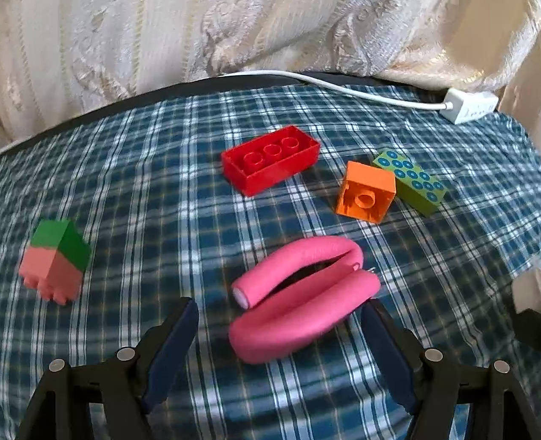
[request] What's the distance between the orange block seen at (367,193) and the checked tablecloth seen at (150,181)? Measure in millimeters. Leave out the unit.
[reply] 152
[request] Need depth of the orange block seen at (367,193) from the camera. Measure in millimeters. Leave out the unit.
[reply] 146
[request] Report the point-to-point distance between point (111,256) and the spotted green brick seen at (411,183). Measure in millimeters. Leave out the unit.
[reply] 209
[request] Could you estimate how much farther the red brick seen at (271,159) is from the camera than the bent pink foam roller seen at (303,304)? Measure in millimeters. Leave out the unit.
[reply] 64
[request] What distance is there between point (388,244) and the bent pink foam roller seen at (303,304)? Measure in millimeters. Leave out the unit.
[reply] 78
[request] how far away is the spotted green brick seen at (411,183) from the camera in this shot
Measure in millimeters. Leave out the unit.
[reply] 168
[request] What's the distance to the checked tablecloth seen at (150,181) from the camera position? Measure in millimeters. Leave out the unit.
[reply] 182
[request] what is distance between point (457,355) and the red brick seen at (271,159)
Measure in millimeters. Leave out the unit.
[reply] 169
